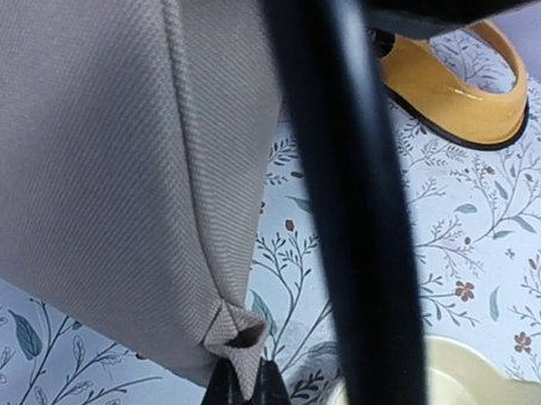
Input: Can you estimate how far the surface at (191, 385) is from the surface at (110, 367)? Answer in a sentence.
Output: That's roughly 4.6 cm.
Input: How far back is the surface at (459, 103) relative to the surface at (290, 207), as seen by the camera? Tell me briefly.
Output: Close to 6.6 cm.
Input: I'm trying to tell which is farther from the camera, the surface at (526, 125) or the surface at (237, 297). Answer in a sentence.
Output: The surface at (526, 125) is the farther one.
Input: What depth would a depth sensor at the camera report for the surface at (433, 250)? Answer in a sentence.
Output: The depth is 28.7 cm.
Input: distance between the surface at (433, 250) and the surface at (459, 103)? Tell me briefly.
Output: About 16.2 cm apart.
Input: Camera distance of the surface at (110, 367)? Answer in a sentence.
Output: Its depth is about 19.7 cm.
